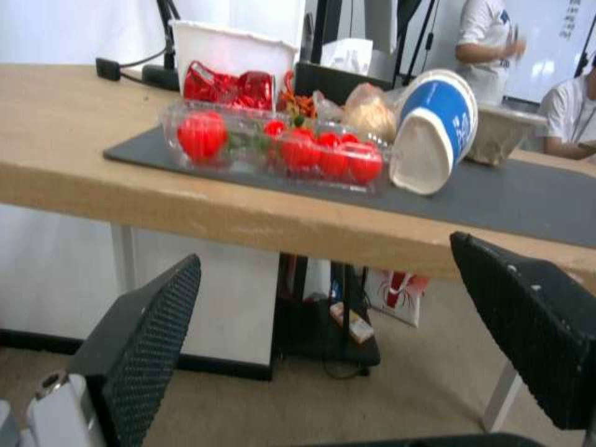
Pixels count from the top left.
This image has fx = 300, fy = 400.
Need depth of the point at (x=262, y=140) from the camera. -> 8.7 in
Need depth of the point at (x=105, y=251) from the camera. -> 36.3 in
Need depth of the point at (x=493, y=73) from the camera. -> 74.2 in
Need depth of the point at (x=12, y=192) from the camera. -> 7.4 in
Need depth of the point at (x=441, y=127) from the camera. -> 10.2 in
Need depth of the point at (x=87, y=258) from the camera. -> 36.5 in
